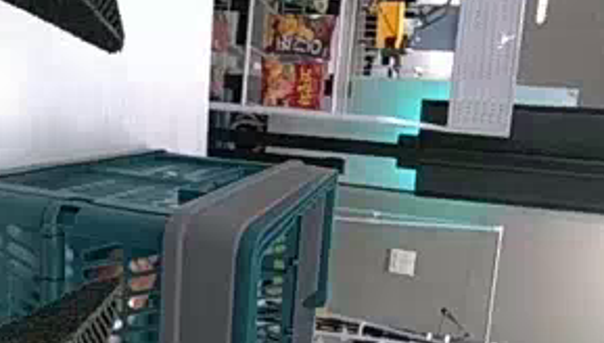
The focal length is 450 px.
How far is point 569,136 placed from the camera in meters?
1.436

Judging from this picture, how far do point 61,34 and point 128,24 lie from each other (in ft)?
0.350

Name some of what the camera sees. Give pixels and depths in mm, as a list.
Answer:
- basket (205, 260): 271 mm

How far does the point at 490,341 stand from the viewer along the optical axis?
220.5 cm

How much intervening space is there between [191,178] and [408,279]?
81.55 inches

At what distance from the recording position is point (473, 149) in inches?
57.60

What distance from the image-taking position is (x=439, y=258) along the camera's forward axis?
2.276 meters

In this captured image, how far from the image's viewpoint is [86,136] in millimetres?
478

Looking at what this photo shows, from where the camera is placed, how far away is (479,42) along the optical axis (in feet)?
4.706

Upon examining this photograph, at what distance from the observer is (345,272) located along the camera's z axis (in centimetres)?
240.8

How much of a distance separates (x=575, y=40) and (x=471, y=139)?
3.584 meters

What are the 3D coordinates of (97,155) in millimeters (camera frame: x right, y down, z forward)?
(-223, -17, 492)

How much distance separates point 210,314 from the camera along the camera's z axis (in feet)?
0.902

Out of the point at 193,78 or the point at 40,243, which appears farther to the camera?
the point at 193,78

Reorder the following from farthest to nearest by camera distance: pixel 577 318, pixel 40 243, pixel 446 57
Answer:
pixel 446 57 → pixel 577 318 → pixel 40 243

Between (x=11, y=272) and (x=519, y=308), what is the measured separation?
92.49 inches

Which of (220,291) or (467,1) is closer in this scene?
(220,291)

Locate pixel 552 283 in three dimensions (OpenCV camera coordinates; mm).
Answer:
(1196, 534, 2152)
